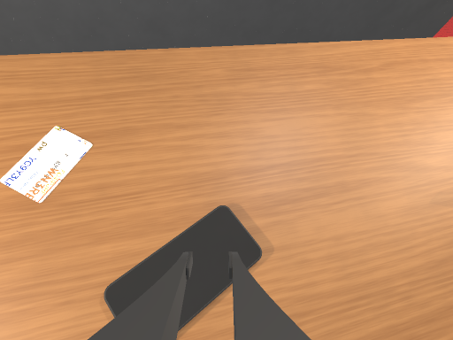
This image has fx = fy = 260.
<question>Approach-axis distance from fingertips to the phone, please. (Unit: inches) Use a full sentence.</question>
<answer>To be level with the phone, the gripper must still advance 3.3 inches.</answer>
<question>Left or right of the gripper: the card? Use a full sentence.</question>
<answer>To bring the tool in line with the card, nudge it left.</answer>
<question>how much to move the arm left or right and up or down so it lines up with the phone
(Unit: inches) Use a full sentence.</question>
<answer>To aim the arm at the phone, jog it 0.4 inches to the left and 2.7 inches down.</answer>
<question>what's the forward distance to the card from the fingertips along the approach axis
(Unit: inches) Use a full sentence.</question>
<answer>Along the tool axis, the card sits beyond the tool tip by 5.6 inches.</answer>
